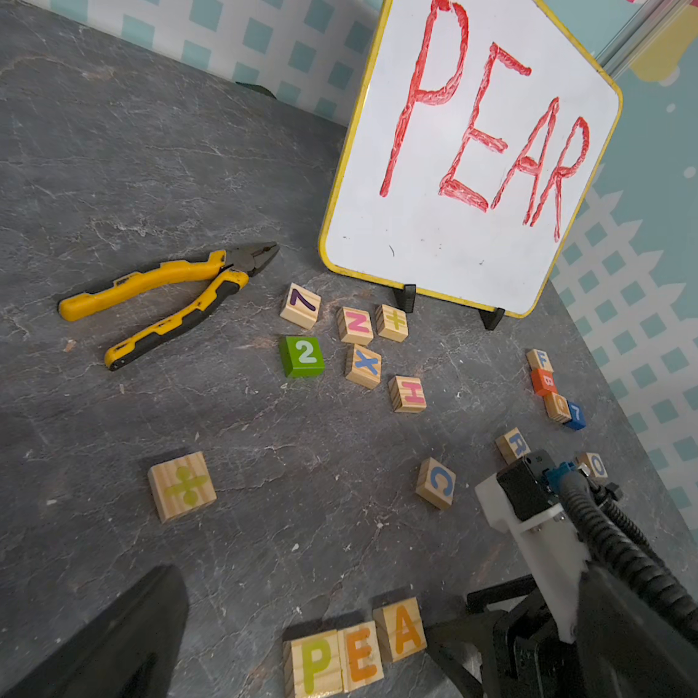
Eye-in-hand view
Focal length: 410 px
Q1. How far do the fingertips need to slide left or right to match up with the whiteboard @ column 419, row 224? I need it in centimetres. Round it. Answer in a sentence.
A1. Measured sideways from the fingers, the position of the whiteboard @ column 419, row 224 is 4 centimetres right.

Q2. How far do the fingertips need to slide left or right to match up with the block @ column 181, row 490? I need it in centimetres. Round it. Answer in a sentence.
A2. Measured sideways from the fingers, the position of the block @ column 181, row 490 is 11 centimetres left.

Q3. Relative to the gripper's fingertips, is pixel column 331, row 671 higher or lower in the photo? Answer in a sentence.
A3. In the photo, pixel column 331, row 671 appears lower than the gripper's fingertips.

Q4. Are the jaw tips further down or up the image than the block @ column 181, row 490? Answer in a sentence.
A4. In the image, the jaw tips appear further down.

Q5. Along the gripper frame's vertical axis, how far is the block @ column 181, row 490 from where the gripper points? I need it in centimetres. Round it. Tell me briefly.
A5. Move the gripper 9 centimetres down.

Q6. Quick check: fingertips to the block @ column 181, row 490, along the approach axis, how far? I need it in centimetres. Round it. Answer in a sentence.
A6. Depth-wise, along the approach, the block @ column 181, row 490 lies in front of the fingers by 12 centimetres.

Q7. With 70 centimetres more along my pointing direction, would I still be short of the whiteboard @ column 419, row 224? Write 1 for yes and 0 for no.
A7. 0

